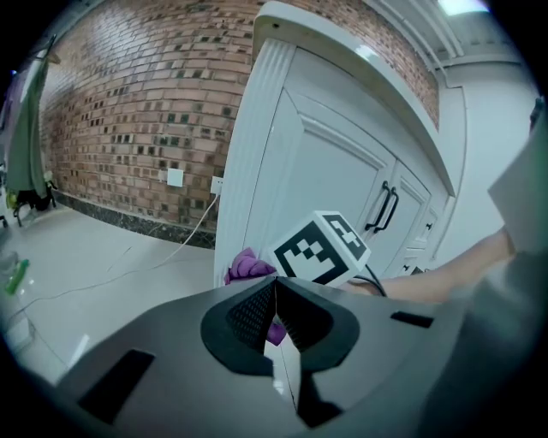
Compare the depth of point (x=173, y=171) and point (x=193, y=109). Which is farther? point (x=173, y=171)
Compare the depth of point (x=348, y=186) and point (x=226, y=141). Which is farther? point (x=226, y=141)
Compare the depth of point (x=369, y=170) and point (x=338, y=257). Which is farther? point (x=369, y=170)
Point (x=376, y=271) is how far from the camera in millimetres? 372 mm
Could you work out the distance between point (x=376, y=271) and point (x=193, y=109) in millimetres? 1027 mm
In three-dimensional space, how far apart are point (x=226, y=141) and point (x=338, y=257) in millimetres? 643 mm
